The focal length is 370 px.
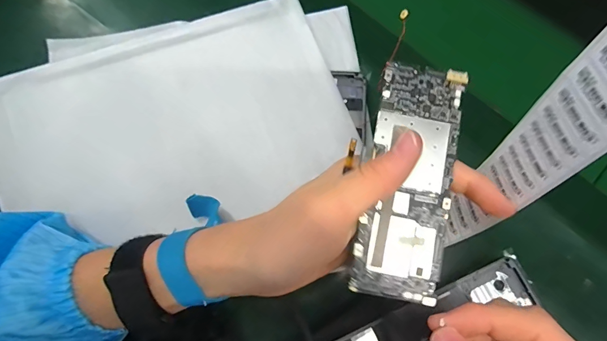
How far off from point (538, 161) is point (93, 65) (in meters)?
0.342

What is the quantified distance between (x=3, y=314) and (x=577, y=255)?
0.387 m

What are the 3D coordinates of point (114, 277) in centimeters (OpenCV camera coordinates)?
(-10.4, 6.0, 21.4)

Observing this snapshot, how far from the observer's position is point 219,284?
0.679 feet

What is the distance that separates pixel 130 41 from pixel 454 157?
290 millimetres

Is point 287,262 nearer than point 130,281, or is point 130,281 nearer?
point 287,262

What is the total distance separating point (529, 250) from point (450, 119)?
0.161m

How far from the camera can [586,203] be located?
299 mm

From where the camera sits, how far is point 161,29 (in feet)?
1.105

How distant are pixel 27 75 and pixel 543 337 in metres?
0.405

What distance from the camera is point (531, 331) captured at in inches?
6.08

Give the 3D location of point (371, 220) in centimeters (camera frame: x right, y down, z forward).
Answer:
(3.6, 2.6, 18.7)

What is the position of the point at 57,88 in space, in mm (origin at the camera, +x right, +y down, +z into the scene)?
(-206, -69, 327)

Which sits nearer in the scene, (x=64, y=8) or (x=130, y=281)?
(x=130, y=281)

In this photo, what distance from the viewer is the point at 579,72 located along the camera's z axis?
0.415 ft

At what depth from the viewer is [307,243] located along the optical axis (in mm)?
173

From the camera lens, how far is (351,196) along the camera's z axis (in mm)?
171

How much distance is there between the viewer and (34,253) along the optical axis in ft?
0.778

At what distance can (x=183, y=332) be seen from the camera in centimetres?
24.9

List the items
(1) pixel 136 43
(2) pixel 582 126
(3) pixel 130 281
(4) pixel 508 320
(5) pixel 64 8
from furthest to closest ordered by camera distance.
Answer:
(5) pixel 64 8, (1) pixel 136 43, (3) pixel 130 281, (4) pixel 508 320, (2) pixel 582 126

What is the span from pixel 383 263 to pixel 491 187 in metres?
0.070

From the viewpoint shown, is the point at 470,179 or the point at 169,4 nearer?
the point at 470,179

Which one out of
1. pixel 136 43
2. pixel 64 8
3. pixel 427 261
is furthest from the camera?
pixel 64 8
